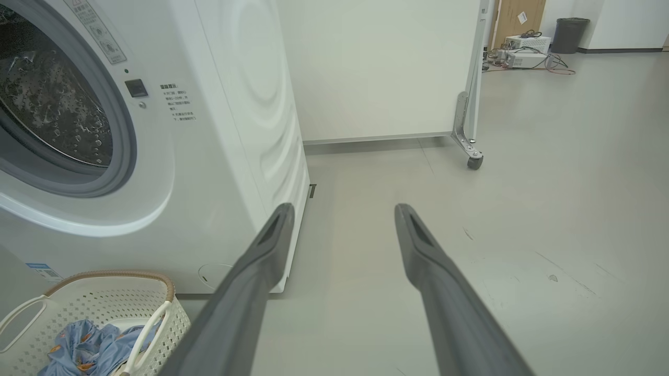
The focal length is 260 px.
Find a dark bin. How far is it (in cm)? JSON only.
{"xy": [570, 29], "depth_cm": 206.5}
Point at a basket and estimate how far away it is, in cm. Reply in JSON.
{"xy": [124, 298], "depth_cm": 54.0}
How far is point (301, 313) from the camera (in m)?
0.56
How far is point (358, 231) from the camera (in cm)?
73.4
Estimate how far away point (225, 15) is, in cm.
37.1
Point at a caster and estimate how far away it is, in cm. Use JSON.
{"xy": [474, 162], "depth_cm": 90.2}
